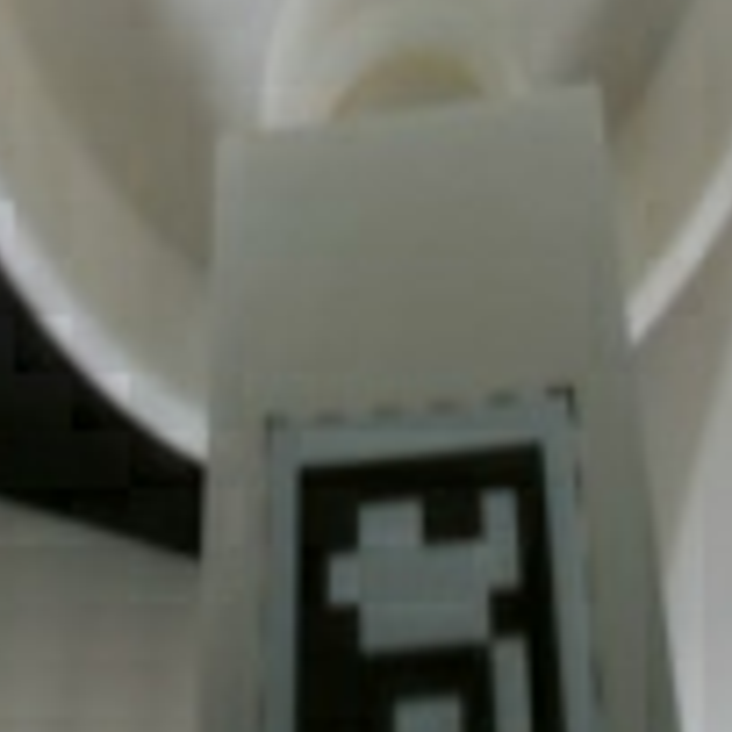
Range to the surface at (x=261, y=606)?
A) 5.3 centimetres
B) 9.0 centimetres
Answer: B
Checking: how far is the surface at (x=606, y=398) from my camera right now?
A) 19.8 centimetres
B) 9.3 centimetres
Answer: B
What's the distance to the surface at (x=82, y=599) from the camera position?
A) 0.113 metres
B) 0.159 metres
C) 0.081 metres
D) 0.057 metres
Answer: B
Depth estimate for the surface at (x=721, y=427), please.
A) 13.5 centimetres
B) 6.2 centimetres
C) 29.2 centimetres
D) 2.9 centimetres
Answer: A
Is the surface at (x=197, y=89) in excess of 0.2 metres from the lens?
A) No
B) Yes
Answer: A
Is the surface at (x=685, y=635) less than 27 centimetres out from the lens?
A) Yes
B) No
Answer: A
